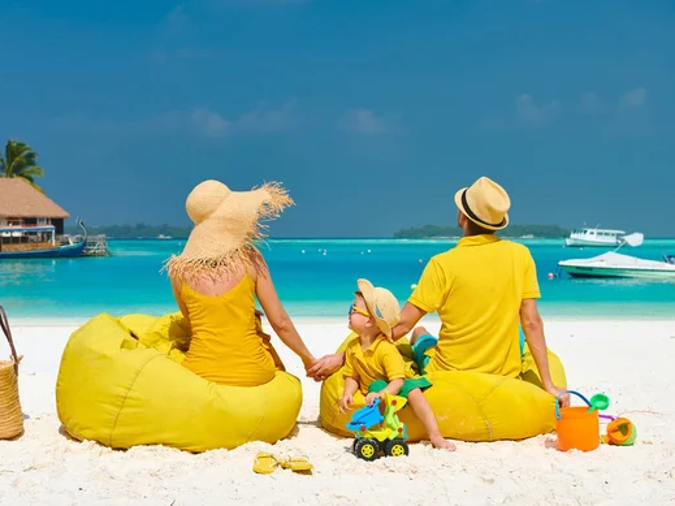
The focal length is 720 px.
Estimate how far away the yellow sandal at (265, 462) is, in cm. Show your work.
Edge pixels: (252, 465), (278, 465)
Actual size ≈ 13.1 cm
Size in the image = 278 − 252 = 26 px
Distance from the camera = focal length × actual size / size in the image = 720 × 13.1 / 26 = 362.8 cm
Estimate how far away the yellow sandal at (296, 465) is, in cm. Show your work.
Edge pixels: (278, 462), (313, 467)
Actual size ≈ 17.5 cm
Size in the image = √((313 − 278)² + (467 − 462)²) = 35 px
Distance from the camera = focal length × actual size / size in the image = 720 × 17.5 / 35 = 360.0 cm
